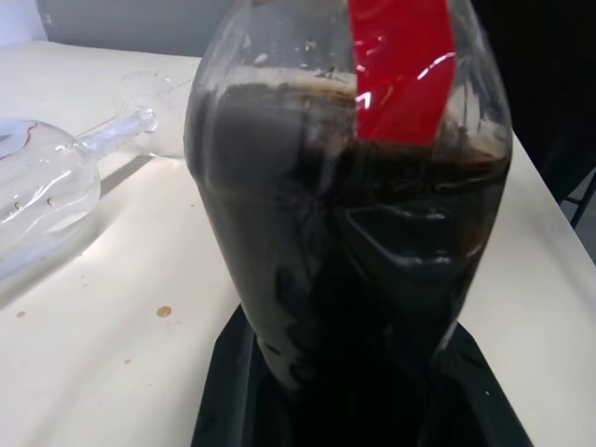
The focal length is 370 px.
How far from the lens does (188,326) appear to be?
6.34 inches

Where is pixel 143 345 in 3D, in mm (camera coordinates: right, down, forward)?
(-65, 50, 152)

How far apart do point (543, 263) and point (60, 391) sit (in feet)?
0.769

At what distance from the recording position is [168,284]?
18.0 cm

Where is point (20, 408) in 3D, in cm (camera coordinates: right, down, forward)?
(-9.9, 6.5, 12.8)

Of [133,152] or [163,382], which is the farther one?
[133,152]

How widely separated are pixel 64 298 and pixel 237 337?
142 mm

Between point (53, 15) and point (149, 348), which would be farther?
point (53, 15)

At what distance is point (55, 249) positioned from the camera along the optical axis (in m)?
0.182

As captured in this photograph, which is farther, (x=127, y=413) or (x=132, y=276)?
(x=132, y=276)

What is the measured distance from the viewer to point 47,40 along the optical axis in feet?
2.095

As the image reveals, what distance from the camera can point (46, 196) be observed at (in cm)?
17.0

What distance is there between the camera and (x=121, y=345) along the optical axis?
0.496 ft

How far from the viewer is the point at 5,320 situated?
0.519 ft

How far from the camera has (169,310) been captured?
168 millimetres

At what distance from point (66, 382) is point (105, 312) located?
34 millimetres

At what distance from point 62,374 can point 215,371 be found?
11.1cm
